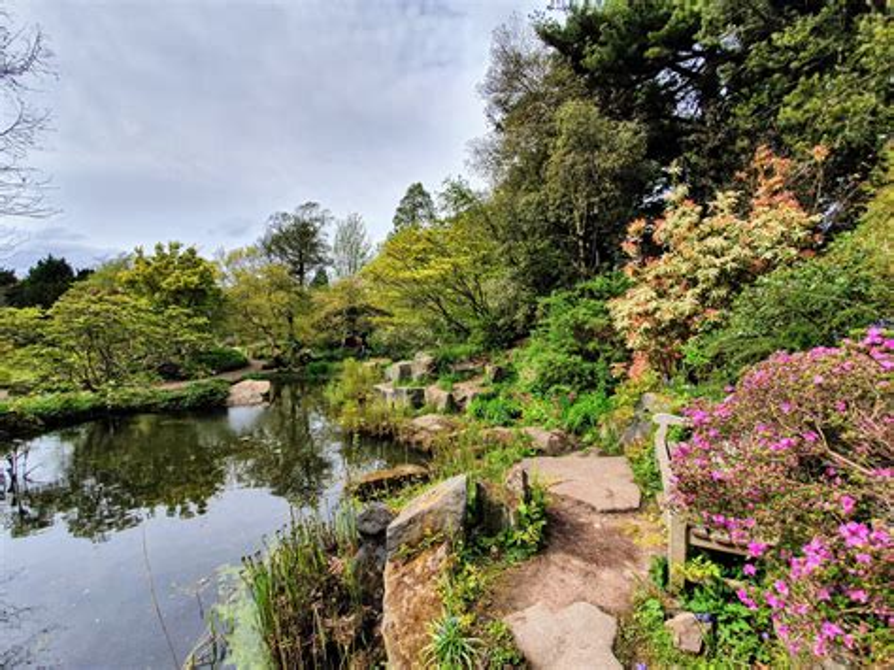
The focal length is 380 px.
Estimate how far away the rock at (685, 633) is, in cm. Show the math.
Edge pixels: (664, 623), (706, 640)
Actual size ≈ 22.8 cm
Apparent size = √((706 − 664)² + (640 − 623)²) = 45 px
Distance from the camera = focal length × actual size ÷ apparent size = 380 × 22.8 ÷ 45 = 192.5 cm
